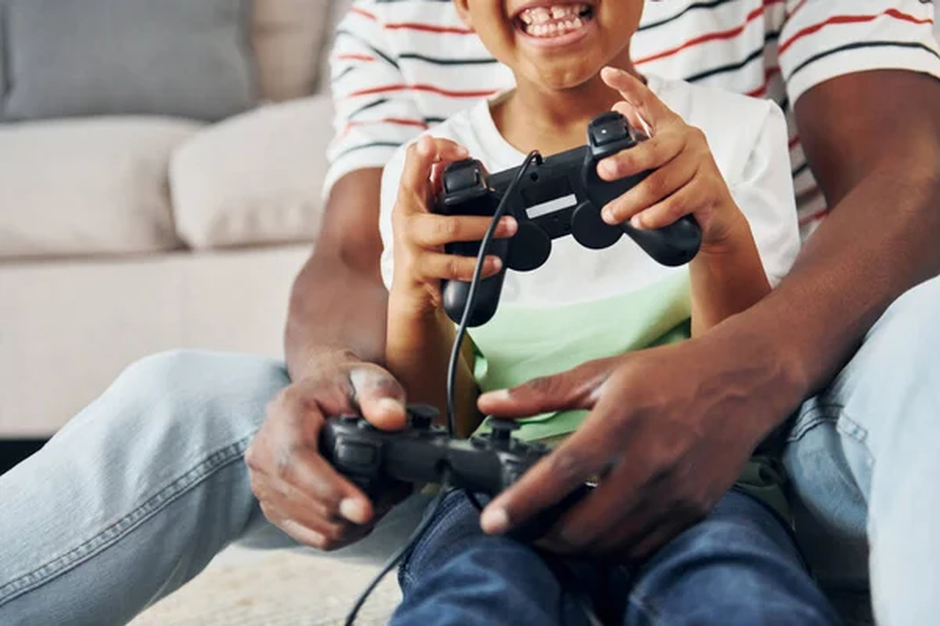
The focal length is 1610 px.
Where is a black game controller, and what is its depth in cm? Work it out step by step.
Pixel: (436, 456)
Edge pixels: (320, 437), (589, 487)
Apparent size = sqrt((589 - 320)^2 + (487 - 437)^2) = 274 px
Physical size ≈ 14.2 cm
Distance from the camera = focal length * physical size / apparent size = 1610 * 14.2 / 274 = 83.4 cm
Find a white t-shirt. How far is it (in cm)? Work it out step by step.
Pixel: (618, 271)
Edge pixels: (470, 334), (787, 149)
Apparent size = sqrt((787 - 470)^2 + (334 - 149)^2) = 367 px
Physical size ≈ 24.1 cm
Distance from the camera = focal length * physical size / apparent size = 1610 * 24.1 / 367 = 105.7 cm
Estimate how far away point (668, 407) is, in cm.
84.2
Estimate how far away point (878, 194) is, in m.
1.03
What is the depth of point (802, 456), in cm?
91.1
